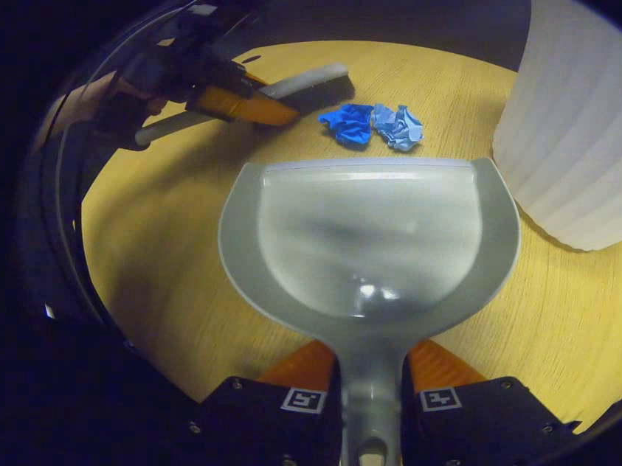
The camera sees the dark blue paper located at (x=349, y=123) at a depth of 0.23m.
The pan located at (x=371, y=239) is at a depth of 0.16m.
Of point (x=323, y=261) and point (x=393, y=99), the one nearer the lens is point (x=323, y=261).
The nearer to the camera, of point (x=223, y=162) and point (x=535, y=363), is point (x=535, y=363).
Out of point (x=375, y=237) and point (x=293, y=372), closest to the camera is point (x=293, y=372).
